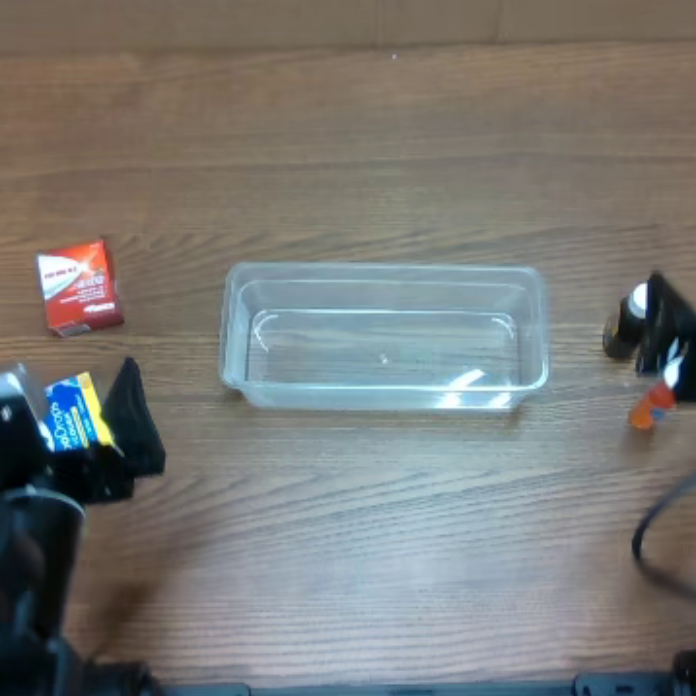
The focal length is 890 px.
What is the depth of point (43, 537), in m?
0.557
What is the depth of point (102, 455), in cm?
58.6
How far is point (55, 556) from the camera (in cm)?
55.7
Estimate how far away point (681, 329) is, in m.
0.605
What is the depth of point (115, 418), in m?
0.594
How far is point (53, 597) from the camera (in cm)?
54.5
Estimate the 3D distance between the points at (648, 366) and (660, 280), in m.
0.063
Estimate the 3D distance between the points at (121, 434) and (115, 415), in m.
0.020
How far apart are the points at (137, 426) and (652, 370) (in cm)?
36.7
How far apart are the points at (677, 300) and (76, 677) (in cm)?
45.7
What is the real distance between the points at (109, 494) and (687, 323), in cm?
41.4
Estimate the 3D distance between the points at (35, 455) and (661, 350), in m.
0.430
